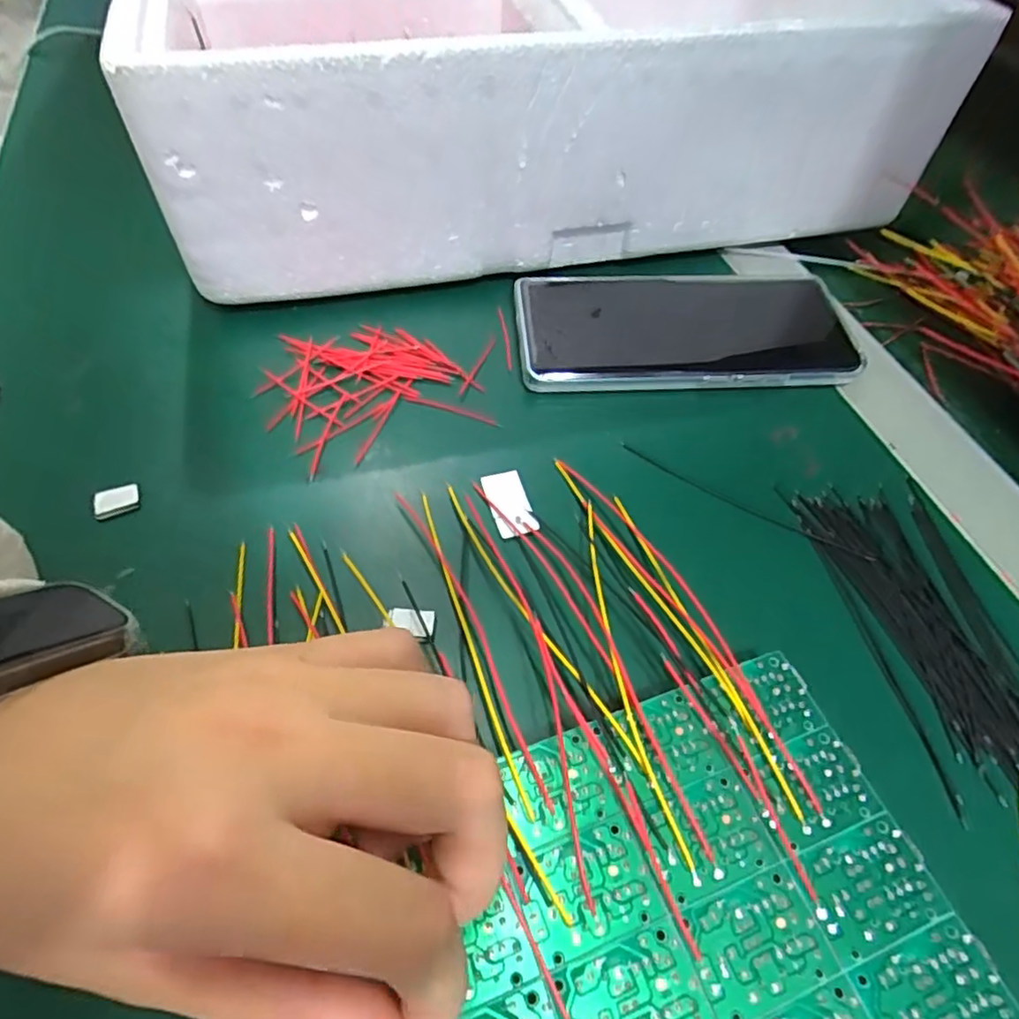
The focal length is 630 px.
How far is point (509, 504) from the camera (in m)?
0.25
